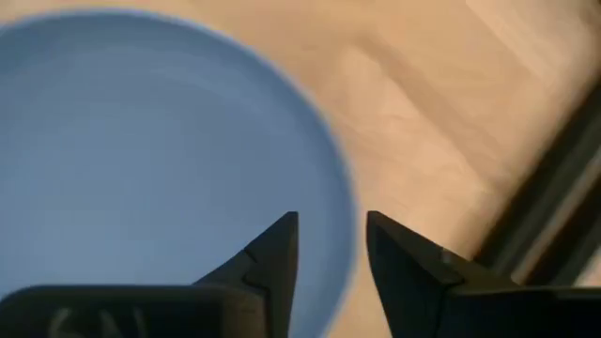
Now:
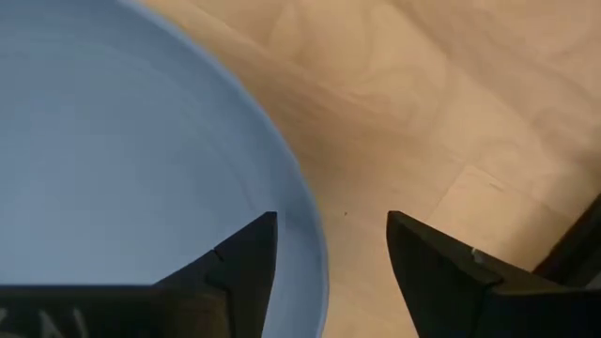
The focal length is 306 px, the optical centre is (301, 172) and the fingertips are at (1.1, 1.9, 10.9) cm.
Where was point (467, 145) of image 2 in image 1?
[429, 169]
